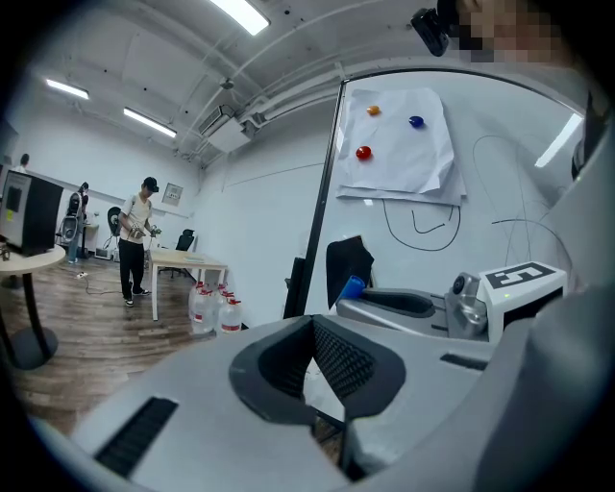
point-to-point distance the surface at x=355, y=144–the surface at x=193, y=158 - 15.9 feet.
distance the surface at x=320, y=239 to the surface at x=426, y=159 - 0.8 feet.
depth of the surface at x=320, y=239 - 0.9 feet.
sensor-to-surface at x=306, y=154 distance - 5.1 feet.
